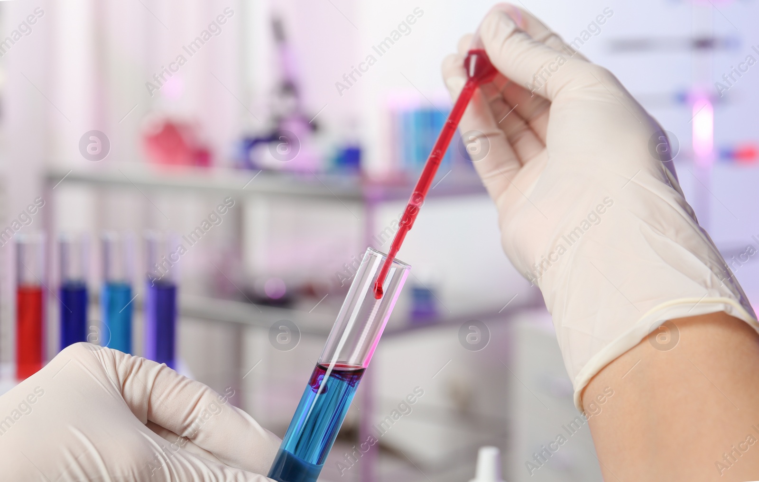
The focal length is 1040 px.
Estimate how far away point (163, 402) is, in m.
0.55
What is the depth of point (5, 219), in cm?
115.7
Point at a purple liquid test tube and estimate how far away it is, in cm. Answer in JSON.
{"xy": [159, 301], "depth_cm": 71.5}
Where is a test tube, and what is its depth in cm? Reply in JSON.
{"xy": [28, 304], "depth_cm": 70.2}
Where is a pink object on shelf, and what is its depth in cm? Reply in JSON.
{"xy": [175, 145], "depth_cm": 117.8}
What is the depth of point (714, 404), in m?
0.50
